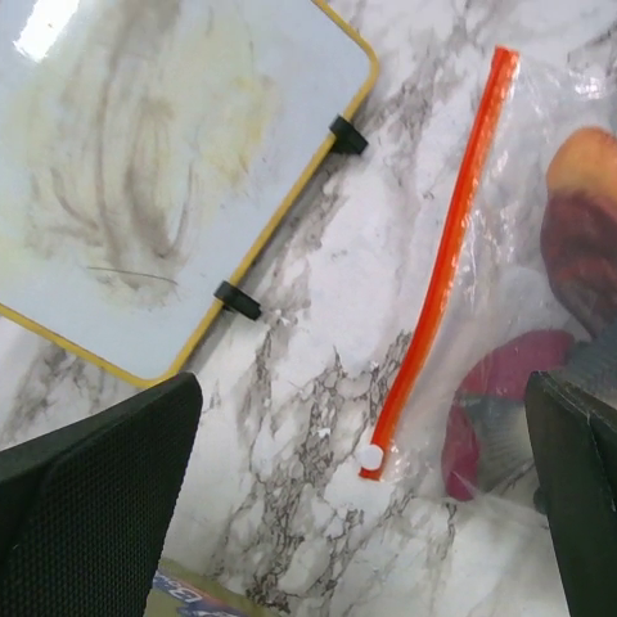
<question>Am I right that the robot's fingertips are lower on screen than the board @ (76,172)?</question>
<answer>Yes.</answer>
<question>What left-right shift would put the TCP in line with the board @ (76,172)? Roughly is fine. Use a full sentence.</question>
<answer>Measured sideways from the fingers, the position of the board is 19 cm to the left.</answer>
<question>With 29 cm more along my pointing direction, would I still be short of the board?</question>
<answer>no</answer>
